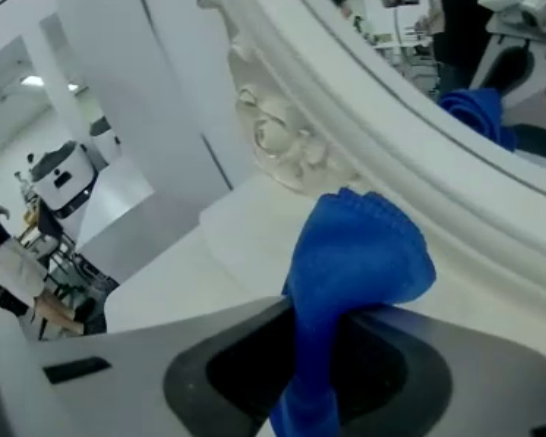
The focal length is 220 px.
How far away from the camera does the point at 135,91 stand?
580 mm

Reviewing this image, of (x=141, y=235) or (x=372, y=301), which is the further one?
(x=141, y=235)

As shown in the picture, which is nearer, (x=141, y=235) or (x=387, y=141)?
(x=387, y=141)

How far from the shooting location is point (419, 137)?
0.112 m

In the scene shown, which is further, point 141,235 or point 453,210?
point 141,235

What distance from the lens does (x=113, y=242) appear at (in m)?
0.749

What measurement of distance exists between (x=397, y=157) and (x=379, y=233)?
0.195ft

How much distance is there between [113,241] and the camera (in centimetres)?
74.6

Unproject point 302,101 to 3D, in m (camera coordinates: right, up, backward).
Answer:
(0.021, 0.090, -0.156)

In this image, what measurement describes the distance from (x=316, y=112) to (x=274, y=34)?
0.067 meters

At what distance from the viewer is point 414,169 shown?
114 mm

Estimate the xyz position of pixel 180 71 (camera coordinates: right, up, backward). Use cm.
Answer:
(-28.1, 41.3, -54.6)

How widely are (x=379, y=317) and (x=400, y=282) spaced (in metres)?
0.021

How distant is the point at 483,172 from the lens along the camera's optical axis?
93mm

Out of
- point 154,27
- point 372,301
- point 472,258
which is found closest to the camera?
point 372,301

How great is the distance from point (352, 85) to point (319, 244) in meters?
0.107

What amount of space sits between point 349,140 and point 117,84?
2.453 ft

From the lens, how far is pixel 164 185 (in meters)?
0.768

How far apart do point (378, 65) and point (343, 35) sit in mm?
35

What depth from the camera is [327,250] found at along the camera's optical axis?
96 millimetres

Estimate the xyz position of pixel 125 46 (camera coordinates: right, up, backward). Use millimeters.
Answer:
(-466, 490, -497)

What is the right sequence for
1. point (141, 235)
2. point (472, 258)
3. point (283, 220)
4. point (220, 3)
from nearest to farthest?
point (472, 258) → point (220, 3) → point (283, 220) → point (141, 235)

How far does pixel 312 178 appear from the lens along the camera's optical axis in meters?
0.240
